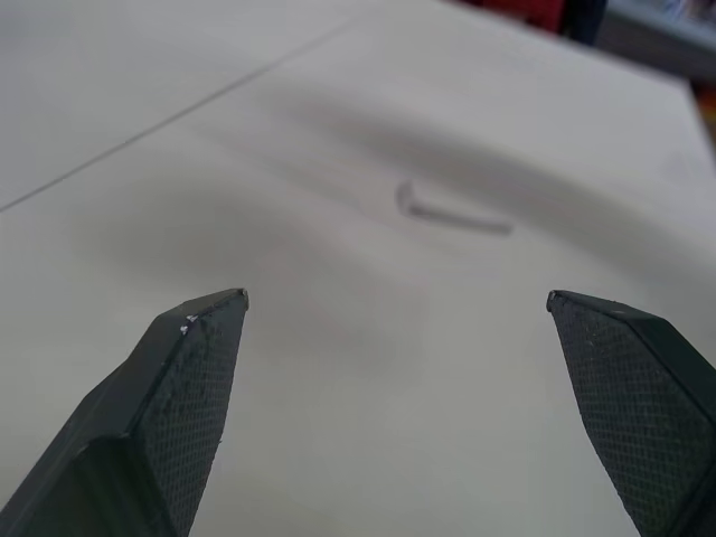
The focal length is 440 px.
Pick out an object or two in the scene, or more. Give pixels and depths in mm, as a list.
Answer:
- loose hex key [454,218]: 265 mm

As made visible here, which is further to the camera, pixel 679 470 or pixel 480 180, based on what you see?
pixel 480 180

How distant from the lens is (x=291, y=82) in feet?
1.144

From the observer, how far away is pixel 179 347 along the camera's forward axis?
0.219ft

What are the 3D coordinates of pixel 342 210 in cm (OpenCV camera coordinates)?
(-0.9, -3.3, 24.7)

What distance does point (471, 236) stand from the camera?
0.256 metres

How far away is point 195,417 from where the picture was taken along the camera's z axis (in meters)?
0.071

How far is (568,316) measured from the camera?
93mm

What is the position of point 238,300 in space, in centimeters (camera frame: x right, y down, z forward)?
(-2.6, 0.7, 9.4)

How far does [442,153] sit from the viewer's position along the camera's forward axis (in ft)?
1.039

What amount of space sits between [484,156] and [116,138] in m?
0.247

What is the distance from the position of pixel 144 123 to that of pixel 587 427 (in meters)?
0.281

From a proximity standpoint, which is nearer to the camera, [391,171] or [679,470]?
[679,470]

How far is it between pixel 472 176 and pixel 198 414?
0.885 ft

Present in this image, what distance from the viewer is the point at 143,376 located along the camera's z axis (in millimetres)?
62

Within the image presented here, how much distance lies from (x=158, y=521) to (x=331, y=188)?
0.216 m

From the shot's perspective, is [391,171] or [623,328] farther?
[391,171]

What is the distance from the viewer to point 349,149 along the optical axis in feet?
0.966
